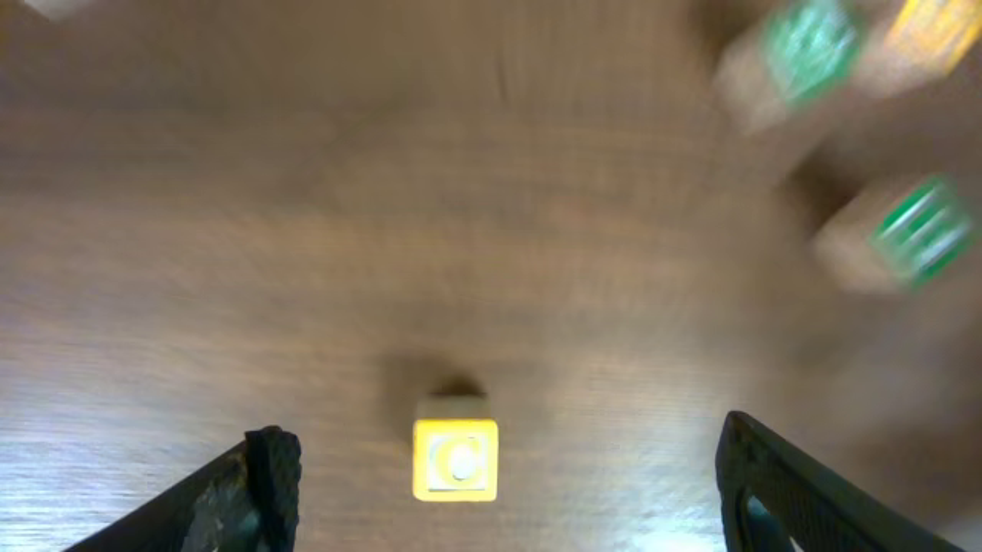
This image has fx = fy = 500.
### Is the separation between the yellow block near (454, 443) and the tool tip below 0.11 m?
Yes

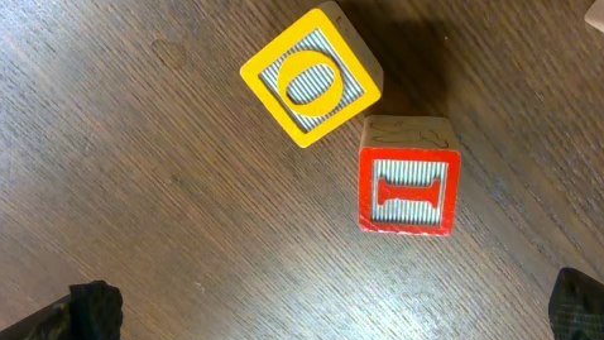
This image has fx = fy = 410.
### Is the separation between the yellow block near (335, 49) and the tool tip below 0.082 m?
Yes

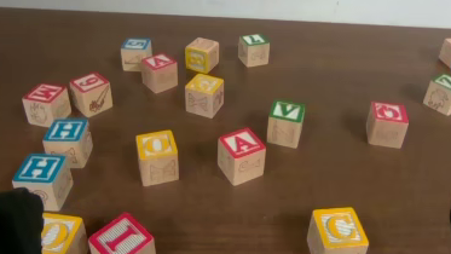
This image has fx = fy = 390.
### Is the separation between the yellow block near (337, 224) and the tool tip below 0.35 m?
Yes

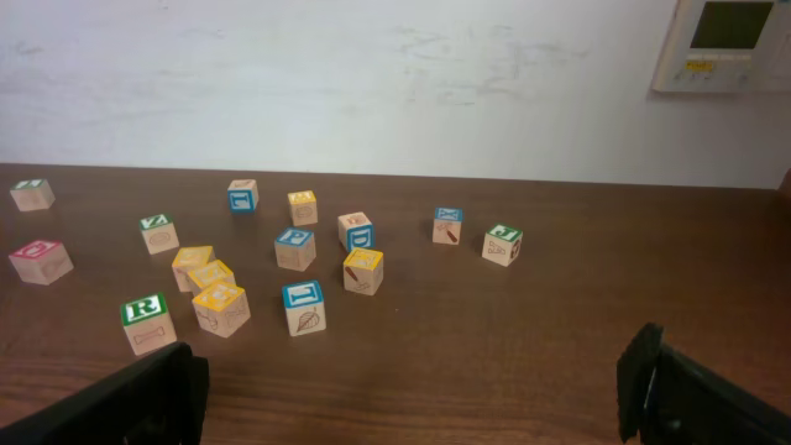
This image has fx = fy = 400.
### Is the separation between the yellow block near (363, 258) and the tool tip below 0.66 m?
Yes

